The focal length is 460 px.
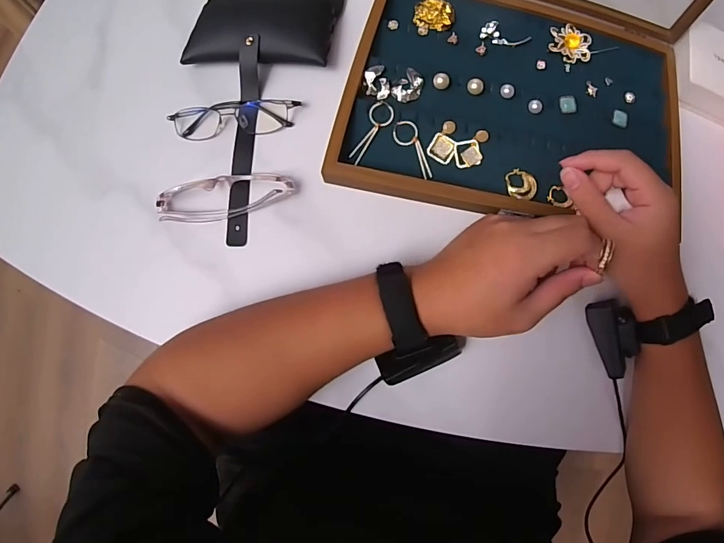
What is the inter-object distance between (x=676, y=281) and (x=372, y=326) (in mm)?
244

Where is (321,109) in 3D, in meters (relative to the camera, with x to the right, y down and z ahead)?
(-0.045, -0.155, 0.434)

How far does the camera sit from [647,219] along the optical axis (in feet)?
0.957

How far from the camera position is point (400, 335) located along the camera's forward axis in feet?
1.115

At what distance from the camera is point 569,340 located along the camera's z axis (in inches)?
15.29

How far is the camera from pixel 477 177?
40.3 cm

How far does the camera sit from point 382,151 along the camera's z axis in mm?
409

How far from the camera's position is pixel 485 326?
323 millimetres

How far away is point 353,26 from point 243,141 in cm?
16.8

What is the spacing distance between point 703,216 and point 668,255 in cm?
14.9

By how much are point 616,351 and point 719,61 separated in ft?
1.190

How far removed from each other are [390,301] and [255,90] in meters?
0.253

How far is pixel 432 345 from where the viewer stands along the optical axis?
1.165 ft

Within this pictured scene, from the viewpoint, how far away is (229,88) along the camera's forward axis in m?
0.427

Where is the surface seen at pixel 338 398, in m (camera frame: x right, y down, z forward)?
(-0.025, 0.113, 0.403)

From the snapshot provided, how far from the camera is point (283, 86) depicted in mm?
435

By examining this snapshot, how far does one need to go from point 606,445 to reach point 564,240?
0.743ft

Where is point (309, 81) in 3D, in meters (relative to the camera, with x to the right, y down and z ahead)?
(-0.059, -0.185, 0.434)

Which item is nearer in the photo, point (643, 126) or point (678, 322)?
point (678, 322)
